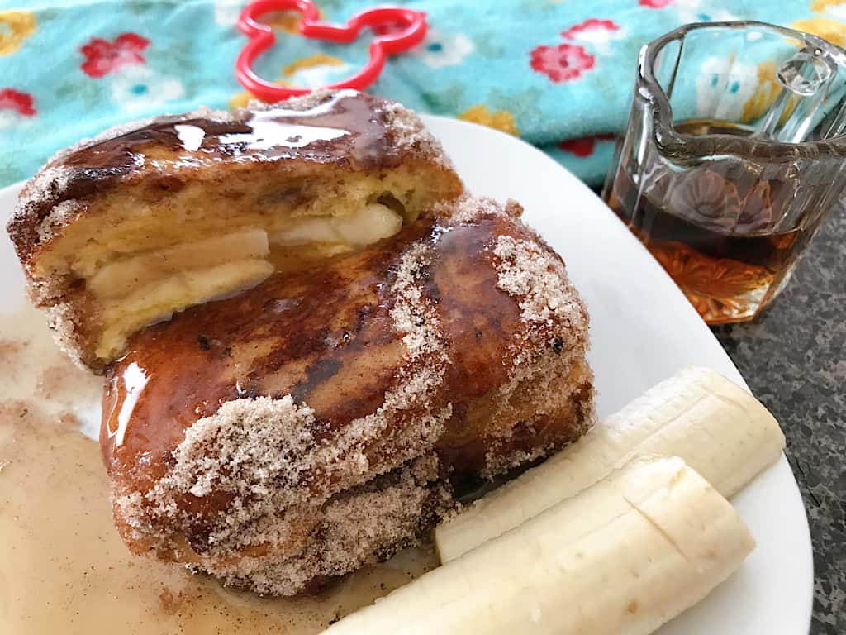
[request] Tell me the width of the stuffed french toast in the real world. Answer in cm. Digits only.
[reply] 12
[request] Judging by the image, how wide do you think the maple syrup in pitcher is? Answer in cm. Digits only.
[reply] 6
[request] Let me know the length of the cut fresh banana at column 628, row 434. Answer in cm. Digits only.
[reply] 9
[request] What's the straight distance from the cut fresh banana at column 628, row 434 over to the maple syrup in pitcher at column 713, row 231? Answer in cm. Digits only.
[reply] 9
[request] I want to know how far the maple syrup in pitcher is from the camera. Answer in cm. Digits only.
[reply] 36
